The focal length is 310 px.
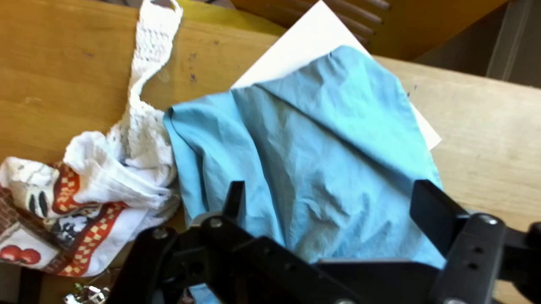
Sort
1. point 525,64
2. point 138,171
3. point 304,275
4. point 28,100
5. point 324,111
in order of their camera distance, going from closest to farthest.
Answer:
point 304,275, point 324,111, point 138,171, point 28,100, point 525,64

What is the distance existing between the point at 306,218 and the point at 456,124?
212 millimetres

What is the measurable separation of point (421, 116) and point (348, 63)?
0.408 feet

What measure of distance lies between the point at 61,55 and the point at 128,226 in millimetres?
224

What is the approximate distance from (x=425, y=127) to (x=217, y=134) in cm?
24.5

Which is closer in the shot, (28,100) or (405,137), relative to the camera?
(405,137)

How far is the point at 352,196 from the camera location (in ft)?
1.03

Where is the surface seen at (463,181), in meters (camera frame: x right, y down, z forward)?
(0.234, 0.034, 0.379)

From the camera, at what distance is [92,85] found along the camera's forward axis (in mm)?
382

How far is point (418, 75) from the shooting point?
0.36m

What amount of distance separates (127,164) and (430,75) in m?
0.36

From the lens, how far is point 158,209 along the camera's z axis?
0.37 m

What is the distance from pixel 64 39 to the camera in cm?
37.5

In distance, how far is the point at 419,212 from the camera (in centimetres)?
15.2

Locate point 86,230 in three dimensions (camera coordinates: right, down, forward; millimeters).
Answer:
(-208, 86, 348)

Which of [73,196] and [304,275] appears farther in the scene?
[73,196]

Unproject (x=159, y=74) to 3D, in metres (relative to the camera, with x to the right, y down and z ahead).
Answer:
(-0.136, -0.096, 0.376)

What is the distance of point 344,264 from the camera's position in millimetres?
96

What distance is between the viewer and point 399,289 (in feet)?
0.28

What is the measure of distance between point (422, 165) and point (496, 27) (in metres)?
1.13

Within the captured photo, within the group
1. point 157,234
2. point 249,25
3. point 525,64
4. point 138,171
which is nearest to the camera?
point 157,234

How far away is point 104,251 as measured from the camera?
0.37m

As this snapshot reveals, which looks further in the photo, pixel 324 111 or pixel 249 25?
pixel 249 25
